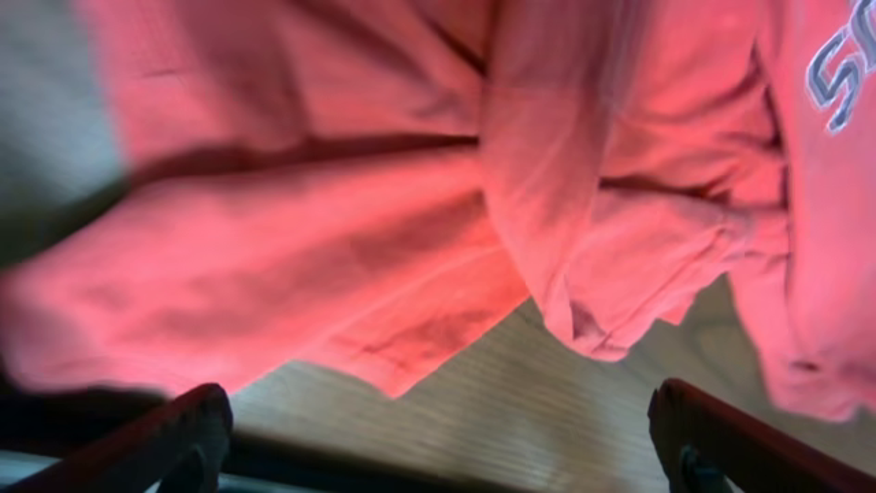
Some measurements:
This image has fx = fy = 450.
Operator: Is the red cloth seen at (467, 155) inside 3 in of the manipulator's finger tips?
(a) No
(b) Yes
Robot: (a)
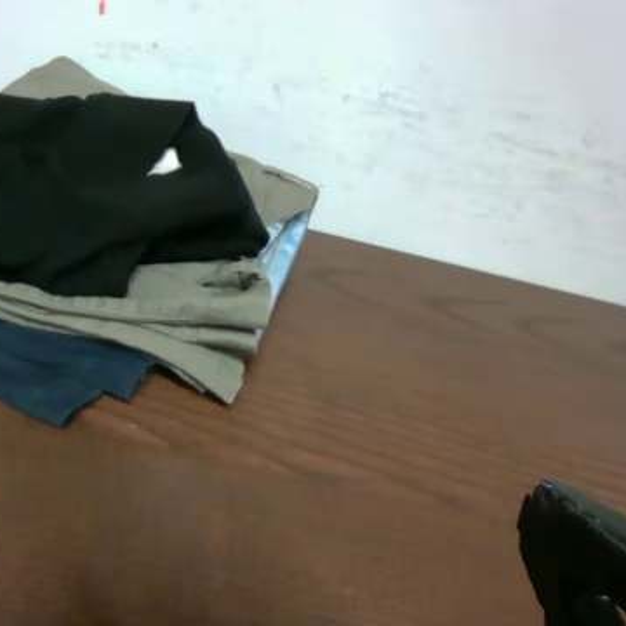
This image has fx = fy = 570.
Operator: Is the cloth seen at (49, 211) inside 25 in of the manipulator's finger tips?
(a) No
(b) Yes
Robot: (b)
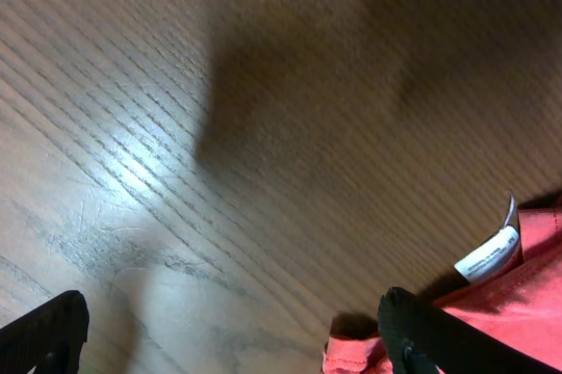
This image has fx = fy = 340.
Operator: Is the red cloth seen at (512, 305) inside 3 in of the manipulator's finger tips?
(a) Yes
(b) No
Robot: (b)
